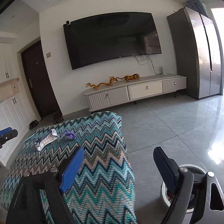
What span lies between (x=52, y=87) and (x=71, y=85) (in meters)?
0.395

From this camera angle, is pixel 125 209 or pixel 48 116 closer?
pixel 125 209

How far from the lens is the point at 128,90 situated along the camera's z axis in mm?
1569

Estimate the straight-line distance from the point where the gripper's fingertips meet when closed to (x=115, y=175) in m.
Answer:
0.166

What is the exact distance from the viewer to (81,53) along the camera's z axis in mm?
1441

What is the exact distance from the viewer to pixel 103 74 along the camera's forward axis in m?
1.664

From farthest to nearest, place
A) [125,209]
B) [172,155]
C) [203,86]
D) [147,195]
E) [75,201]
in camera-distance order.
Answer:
[203,86]
[172,155]
[147,195]
[75,201]
[125,209]

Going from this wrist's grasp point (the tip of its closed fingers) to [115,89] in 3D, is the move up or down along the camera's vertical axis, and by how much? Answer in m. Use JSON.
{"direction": "up", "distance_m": 0.370}

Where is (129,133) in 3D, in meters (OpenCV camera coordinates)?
(0.190, 0.231, 1.128)

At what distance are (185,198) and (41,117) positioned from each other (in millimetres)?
3093

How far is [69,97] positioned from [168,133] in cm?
163.0

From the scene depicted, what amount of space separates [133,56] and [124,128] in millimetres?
1251

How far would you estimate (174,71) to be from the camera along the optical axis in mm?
1799

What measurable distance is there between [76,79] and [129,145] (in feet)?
4.377

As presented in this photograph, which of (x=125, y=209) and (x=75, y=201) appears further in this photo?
(x=75, y=201)

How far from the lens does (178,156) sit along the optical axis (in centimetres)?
69.1

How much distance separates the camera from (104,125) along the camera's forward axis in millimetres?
479

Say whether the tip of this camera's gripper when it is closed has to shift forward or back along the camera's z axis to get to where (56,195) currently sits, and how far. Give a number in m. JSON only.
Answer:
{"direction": "back", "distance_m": 0.080}

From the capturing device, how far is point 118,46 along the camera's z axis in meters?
1.487

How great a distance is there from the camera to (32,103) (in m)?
2.185

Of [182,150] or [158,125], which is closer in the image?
[182,150]

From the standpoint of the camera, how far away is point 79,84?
1.678 metres

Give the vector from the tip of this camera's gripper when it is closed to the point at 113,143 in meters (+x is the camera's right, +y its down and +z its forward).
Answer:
(-0.005, 0.063, 0.229)

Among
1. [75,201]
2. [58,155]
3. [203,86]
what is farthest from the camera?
[203,86]

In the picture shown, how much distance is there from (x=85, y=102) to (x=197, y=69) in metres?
2.034

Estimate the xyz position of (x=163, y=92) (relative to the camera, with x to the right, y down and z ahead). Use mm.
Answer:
(868, -350, 1637)

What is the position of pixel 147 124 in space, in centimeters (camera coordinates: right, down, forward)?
(41.8, 14.6, 118.9)
